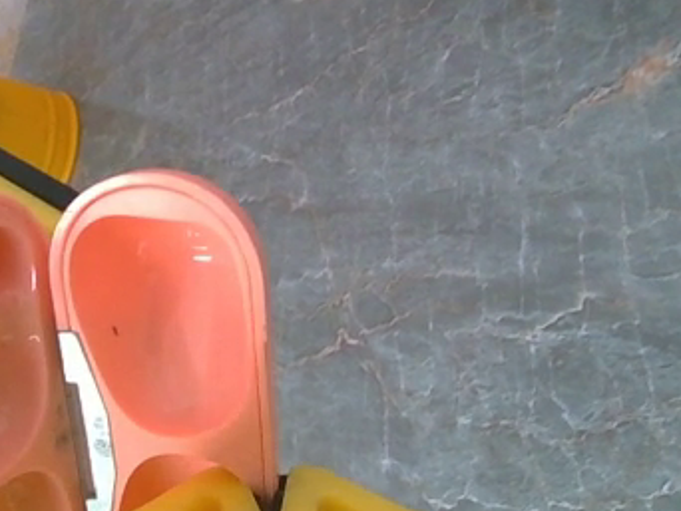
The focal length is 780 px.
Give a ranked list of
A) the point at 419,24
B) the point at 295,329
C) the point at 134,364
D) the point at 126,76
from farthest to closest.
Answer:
the point at 126,76
the point at 295,329
the point at 419,24
the point at 134,364

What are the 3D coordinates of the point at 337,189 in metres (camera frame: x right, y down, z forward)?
(-0.002, -0.029, 0.337)

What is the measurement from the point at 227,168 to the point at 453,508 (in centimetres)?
20.1

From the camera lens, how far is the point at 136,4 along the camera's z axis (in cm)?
48.8

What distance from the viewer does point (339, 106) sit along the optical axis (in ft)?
1.12

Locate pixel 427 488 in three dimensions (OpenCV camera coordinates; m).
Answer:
(0.030, 0.083, 0.286)

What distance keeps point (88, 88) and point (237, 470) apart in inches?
19.07

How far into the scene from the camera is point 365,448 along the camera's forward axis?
1.011 ft

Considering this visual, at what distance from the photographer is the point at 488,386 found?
0.27 meters

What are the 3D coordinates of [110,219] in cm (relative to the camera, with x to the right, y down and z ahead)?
(-2.3, -0.4, 7.6)

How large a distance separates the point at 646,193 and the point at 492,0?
9.7cm

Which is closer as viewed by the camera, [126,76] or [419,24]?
[419,24]

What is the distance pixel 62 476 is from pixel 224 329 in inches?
1.20

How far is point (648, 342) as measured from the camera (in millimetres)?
238

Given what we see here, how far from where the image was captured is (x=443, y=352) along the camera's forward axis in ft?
0.95

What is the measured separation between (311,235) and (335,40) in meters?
0.09

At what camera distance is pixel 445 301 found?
0.29m

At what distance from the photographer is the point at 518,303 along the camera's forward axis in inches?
10.61

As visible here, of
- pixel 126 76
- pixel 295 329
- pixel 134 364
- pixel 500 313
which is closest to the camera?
pixel 134 364

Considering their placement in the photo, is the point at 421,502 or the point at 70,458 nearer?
the point at 70,458

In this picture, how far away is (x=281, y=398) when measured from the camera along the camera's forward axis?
0.34m

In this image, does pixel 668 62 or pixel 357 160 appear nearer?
pixel 668 62
